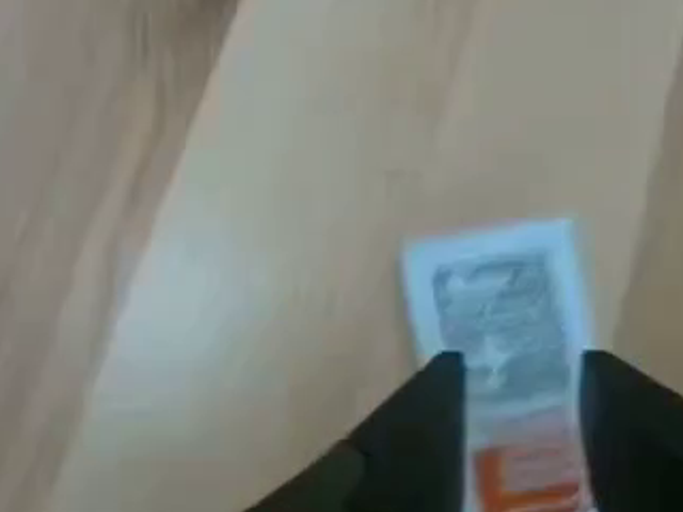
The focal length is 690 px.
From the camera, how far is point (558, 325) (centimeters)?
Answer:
12.7
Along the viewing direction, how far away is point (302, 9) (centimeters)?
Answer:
14.3
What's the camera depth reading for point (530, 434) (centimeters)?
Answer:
12.4
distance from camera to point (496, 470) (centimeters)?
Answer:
12.3
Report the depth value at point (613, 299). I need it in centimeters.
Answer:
12.8
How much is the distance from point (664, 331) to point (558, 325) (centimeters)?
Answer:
2.2
